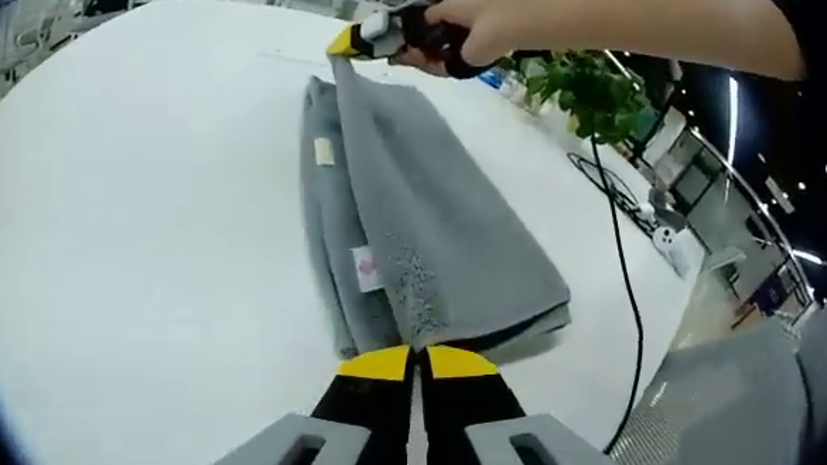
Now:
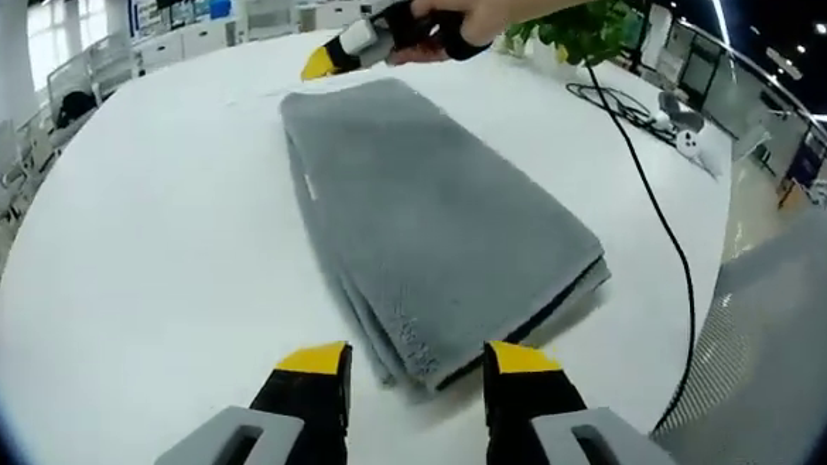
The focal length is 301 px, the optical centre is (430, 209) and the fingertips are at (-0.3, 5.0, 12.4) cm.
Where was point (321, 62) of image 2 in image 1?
[343, 42]
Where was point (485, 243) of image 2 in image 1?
[469, 256]
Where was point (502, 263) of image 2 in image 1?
[480, 277]
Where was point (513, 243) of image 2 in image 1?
[494, 264]
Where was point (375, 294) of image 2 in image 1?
[371, 264]
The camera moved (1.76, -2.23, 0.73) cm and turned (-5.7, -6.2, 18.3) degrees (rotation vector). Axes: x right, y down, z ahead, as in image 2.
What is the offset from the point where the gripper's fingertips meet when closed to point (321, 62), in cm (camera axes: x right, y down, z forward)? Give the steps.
In image 1: (343, 42)
Lens distortion: too large to triangulate
Depth ~ 25.4 cm
Right of the camera ~ -10.6 cm
Down from the camera ~ -14.3 cm
Offset = (right, down, depth) - fingertips = (-10.6, -14.3, 25.4) - (-0.3, 5.0, 12.4) = (-10.3, -19.3, 13.0) cm
Between the fingers? no
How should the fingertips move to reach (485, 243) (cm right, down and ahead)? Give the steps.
In image 1: (469, 256)
Lens distortion: small
Corrected for the turn = (469, 256) rotated by (5.7, 6.2, -18.3) degrees = (510, 207)
Disparity in y = 207 - 243 = -36 px
Pixels from centre = 207 - 209 = -2 px
Depth = (focal length * move down - pixels from centre * move ahead) / disparity = (301 * (-2.23) - (-2) * 0.73) / (-36) = (-671.23 - (-1.46)) / (-36) = -669.77 / (-36) = 18.6 cm
Right of the camera = (x - centre x) * depth / focal length = (485 - 430) * 18.6 / 301 = 3.4 cm
Down from the camera = (y - centre y) * depth / focal length = (243 - 209) * 18.6 / 301 = 2.1 cm
Offset = (right, down, depth) - fingertips = (3.4, 2.1, 18.6) - (-0.3, 5.0, 12.4) = (3.7, -2.9, 6.2) cm
Between the fingers? no
